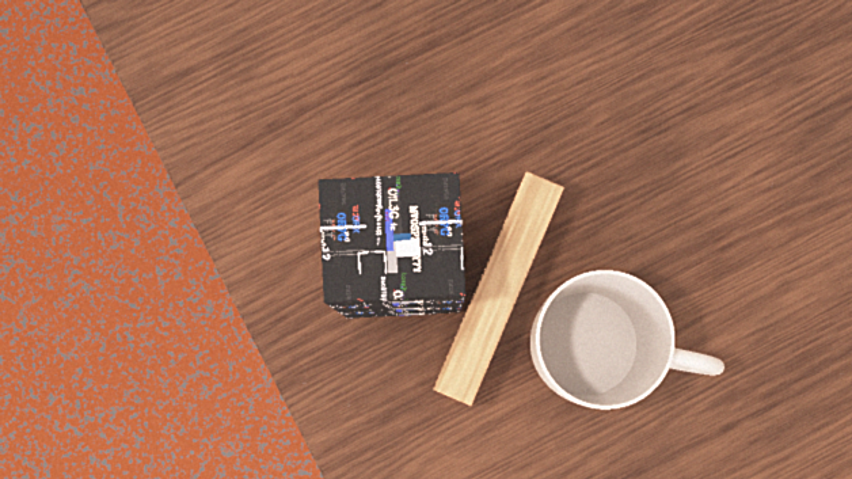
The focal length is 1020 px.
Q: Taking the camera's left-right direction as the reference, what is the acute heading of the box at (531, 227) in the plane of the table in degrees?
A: 67 deg
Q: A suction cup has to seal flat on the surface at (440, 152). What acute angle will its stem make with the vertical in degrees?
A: 0 deg
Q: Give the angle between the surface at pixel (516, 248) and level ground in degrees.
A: 0 deg
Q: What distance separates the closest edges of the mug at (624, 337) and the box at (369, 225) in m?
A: 0.05 m
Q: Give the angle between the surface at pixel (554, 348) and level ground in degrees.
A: 0 deg
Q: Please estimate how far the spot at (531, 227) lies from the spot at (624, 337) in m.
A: 0.11 m
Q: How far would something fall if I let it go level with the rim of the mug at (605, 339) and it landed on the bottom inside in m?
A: 0.08 m
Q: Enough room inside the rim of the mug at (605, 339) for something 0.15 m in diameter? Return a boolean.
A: false
